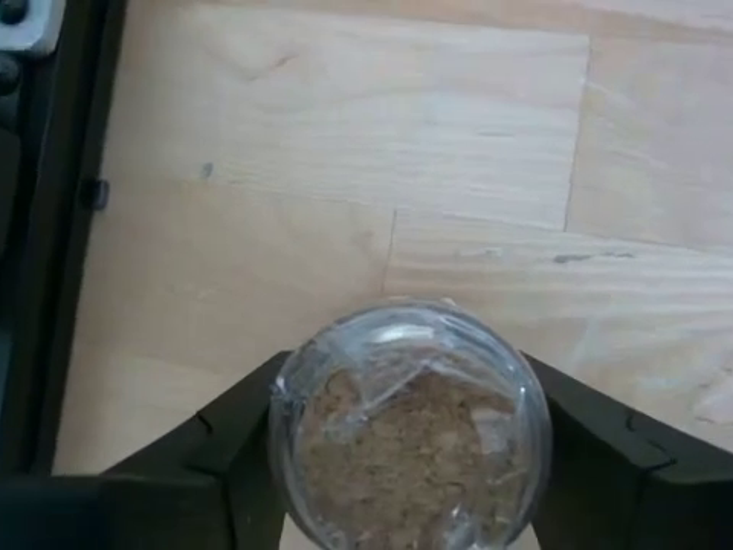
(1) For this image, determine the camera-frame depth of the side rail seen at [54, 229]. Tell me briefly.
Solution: I'd estimate 9.7 cm.
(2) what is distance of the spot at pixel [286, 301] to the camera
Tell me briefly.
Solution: Around 12.1 cm.
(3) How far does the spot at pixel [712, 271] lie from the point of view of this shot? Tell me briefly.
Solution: It's 10.9 cm away.
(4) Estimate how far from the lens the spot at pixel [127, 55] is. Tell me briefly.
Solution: Depth: 13.0 cm.
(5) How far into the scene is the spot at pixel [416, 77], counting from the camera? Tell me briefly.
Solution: Maybe 11.9 cm.
